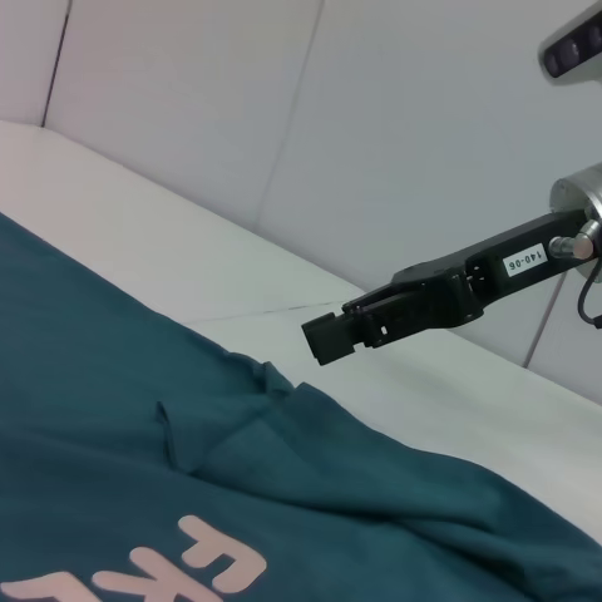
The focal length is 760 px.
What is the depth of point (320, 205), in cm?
91.8
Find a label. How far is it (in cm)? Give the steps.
Pixel: (534, 256)
Endpoints: (505, 269), (544, 252)
Span in the image = √((544 − 505)² + (269 − 252)²) = 43 px
Real span ≈ 2.3 cm
Depth = focal length × real span ÷ span in the image = 760 × 2.3 ÷ 43 = 40.7 cm
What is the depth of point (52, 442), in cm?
36.7
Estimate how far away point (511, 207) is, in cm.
80.8
